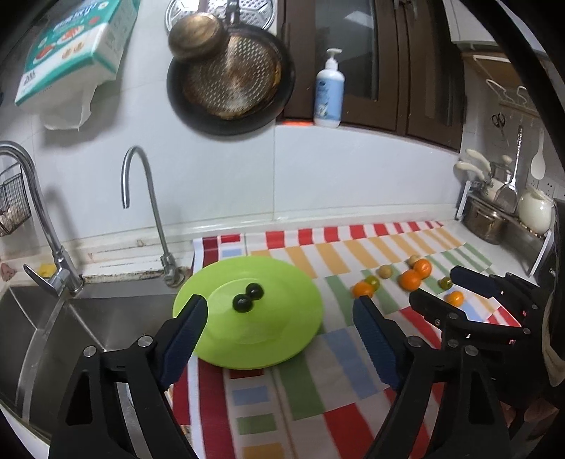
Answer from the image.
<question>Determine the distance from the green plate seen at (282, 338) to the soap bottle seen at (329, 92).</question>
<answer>roughly 45.4 centimetres</answer>
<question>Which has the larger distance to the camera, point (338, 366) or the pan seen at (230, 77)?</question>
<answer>The pan seen at (230, 77), by depth.</answer>
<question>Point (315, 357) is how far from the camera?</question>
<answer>Approximately 24.3 centimetres.</answer>
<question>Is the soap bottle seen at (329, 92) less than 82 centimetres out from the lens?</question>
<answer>Yes</answer>
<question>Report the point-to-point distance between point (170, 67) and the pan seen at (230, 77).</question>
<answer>They're about 11.3 centimetres apart.</answer>
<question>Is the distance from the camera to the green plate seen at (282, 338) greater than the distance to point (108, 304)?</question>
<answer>No</answer>
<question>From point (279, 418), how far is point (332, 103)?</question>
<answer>Estimated: 52.9 centimetres.</answer>
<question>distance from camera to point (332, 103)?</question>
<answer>Roughly 37.9 centimetres from the viewpoint.</answer>
